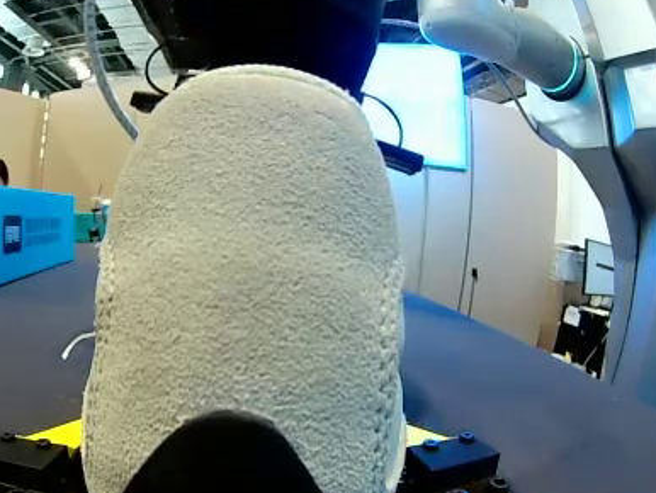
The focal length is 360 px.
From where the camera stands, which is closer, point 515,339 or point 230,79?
point 230,79

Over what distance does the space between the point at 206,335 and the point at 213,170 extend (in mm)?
31

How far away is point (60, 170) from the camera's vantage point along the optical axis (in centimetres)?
213.8

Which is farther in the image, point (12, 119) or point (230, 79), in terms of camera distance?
point (12, 119)

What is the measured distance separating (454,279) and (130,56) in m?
5.410

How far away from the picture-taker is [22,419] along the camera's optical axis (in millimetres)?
112

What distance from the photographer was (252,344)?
0.061m

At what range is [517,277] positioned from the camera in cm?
247.3

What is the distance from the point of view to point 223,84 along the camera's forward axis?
0.070 metres

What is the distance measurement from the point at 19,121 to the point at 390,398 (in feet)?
10.089

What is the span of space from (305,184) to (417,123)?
1.755 m

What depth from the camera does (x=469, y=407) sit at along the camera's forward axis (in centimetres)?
20.2

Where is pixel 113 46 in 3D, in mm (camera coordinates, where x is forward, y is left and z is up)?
(4338, 3141, 3339)

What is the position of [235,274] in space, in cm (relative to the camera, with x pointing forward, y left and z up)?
(6.3, 1.7, -0.5)

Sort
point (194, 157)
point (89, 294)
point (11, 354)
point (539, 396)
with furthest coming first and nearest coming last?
1. point (89, 294)
2. point (539, 396)
3. point (11, 354)
4. point (194, 157)

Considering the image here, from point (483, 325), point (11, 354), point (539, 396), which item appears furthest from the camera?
point (483, 325)

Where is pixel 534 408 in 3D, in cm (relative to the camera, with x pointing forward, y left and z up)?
(20.1, -15.0, -10.2)

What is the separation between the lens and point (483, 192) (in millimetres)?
2404

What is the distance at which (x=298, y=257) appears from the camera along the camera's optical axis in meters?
0.067

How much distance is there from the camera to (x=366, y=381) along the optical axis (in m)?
0.067

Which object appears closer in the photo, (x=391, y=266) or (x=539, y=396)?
(x=391, y=266)

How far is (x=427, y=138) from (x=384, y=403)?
1.749m
